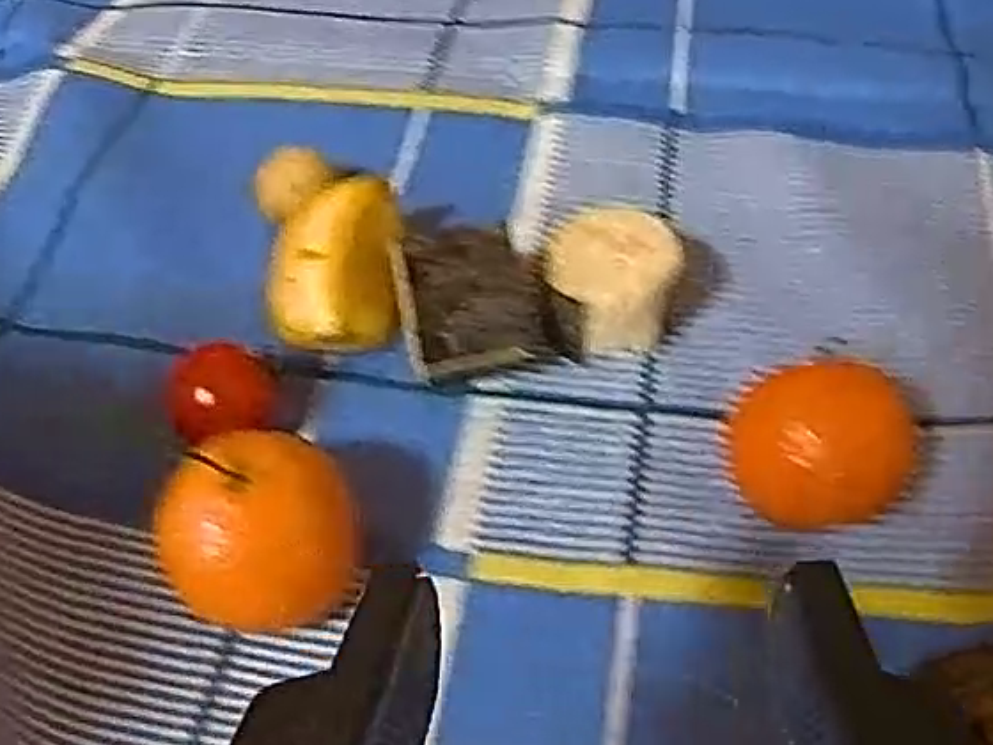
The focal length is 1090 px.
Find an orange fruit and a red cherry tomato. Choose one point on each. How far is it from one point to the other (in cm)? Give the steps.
Orange fruit: at (818, 440), depth ≈ 20.7 cm
Red cherry tomato: at (217, 385), depth ≈ 22.8 cm
Difference in the image plane ≈ 12.6 cm
Depth difference = 22.8 − 20.7 = 2.1 cm
Distance = √(difference in the image plane² + depth difference²) = √(12.6² + 2.1²) = 12.8 cm
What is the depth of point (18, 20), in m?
0.355
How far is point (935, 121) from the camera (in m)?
0.322
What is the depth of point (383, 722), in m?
0.090
